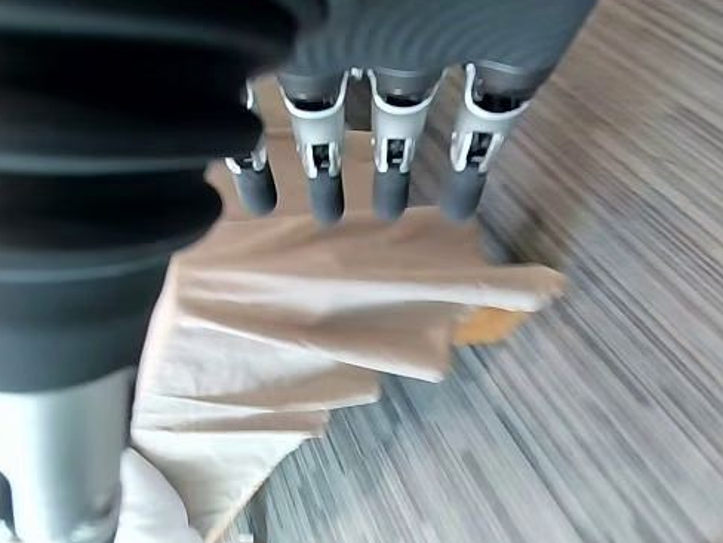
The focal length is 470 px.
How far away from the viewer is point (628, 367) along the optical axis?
0.767 meters

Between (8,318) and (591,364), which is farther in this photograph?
(591,364)

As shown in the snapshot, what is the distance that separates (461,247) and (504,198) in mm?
251

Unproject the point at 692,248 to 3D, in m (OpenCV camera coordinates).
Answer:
(0.482, -0.032, 0.732)

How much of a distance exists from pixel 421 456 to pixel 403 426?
7.2cm

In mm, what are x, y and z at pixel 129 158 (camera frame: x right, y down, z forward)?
(-30, -15, 58)

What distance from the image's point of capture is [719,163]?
2.369 feet

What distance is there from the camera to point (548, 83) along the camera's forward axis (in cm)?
93.5

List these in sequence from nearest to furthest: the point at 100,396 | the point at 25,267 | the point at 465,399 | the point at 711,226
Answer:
the point at 25,267 < the point at 100,396 < the point at 711,226 < the point at 465,399

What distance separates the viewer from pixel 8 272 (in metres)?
0.058

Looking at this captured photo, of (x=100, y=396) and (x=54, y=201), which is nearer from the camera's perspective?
(x=54, y=201)

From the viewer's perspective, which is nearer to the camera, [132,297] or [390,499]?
[132,297]

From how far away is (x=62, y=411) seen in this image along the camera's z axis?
7.7cm

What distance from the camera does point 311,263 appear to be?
2.194 ft

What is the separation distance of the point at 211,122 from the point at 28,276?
3.2cm

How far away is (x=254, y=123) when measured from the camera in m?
0.074

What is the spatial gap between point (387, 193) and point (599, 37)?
907mm

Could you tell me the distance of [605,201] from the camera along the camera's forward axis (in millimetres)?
833

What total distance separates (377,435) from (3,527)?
1052mm

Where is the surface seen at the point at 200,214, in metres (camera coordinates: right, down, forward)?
(-0.026, -0.009, 0.073)

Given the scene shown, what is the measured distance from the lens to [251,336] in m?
0.661

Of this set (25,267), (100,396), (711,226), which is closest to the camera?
(25,267)

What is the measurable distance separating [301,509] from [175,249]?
1.290 metres
